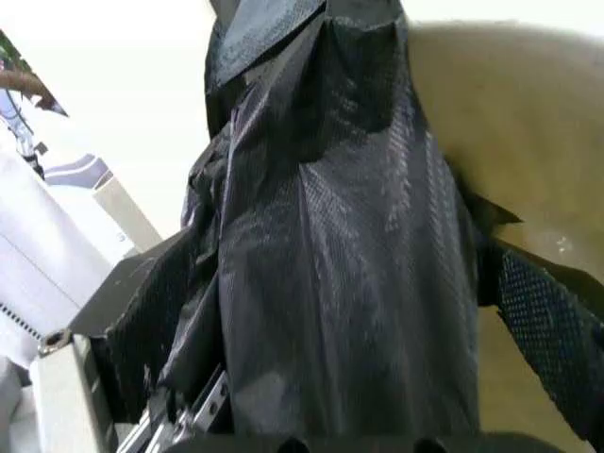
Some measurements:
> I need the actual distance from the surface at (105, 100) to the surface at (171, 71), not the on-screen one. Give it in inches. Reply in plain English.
A straight line from the surface at (105, 100) to the surface at (171, 71) would be 6.3 inches long.
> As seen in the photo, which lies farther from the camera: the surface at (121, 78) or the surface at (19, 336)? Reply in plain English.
Between the surface at (121, 78) and the surface at (19, 336), the greater distance from the camera belongs to the surface at (19, 336).
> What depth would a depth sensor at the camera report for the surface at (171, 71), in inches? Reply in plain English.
The camera is separated from the surface at (171, 71) by 17.0 inches.
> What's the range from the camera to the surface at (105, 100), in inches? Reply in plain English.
The camera sees the surface at (105, 100) at a depth of 19.9 inches.
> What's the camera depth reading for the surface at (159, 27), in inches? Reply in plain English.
Looking through the camera, the surface at (159, 27) is about 15.8 inches away.
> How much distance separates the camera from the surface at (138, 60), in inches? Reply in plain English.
By my estimate, the surface at (138, 60) is 17.3 inches from the camera.
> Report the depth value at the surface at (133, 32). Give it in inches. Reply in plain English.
Looking through the camera, the surface at (133, 32) is about 16.5 inches away.
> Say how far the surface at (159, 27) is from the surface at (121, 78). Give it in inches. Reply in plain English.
Going straight from the surface at (159, 27) to the surface at (121, 78) covers 4.5 inches.
